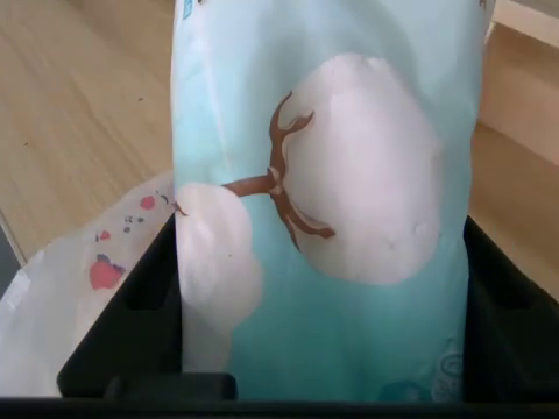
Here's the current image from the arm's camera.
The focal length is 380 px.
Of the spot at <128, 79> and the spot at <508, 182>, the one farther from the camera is the spot at <128, 79>.
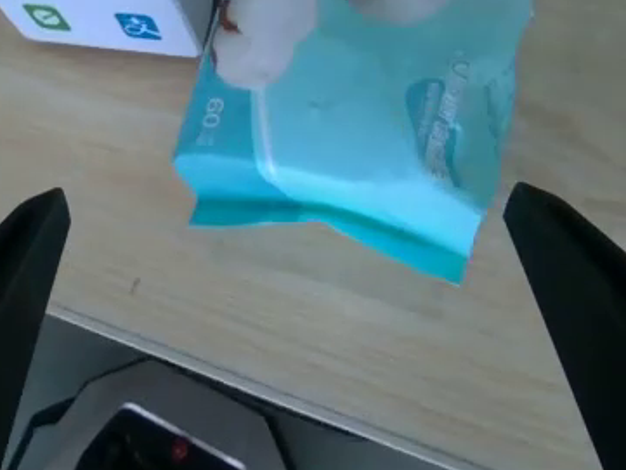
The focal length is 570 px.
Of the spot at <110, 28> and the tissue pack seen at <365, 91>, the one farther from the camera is the spot at <110, 28>.
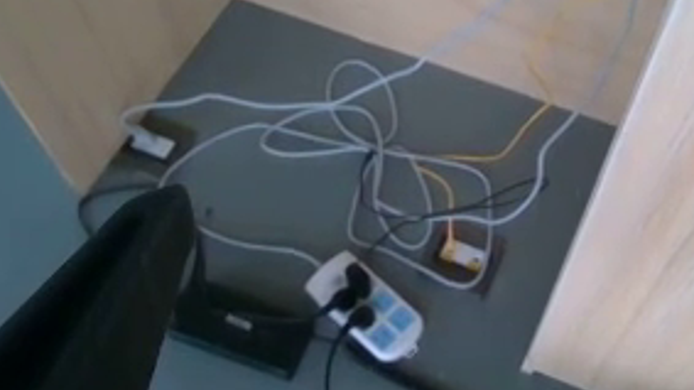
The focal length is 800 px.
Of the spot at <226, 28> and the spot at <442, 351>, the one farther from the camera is the spot at <226, 28>.
